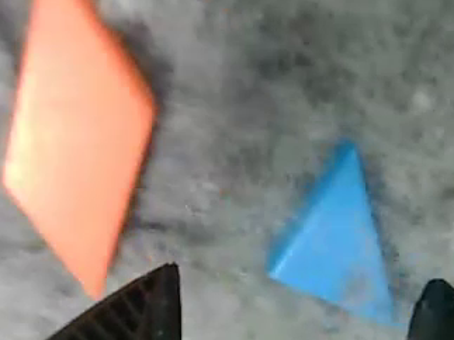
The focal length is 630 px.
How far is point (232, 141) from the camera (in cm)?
13.1
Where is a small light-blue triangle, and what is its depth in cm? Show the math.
Position in the image: (335, 238)
Edge pixels: (270, 254), (376, 231)
Size in pixels = sqrt((376 - 270)**2 + (254 - 231)**2) = 108 px
Real size ~ 2.4 cm
Distance from the camera = focal length * real size / size in pixels = 630 * 2.4 / 108 = 14.0 cm
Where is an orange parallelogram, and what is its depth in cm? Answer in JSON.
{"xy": [76, 125], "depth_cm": 12.0}
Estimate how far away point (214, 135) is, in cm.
13.0
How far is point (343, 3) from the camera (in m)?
0.12
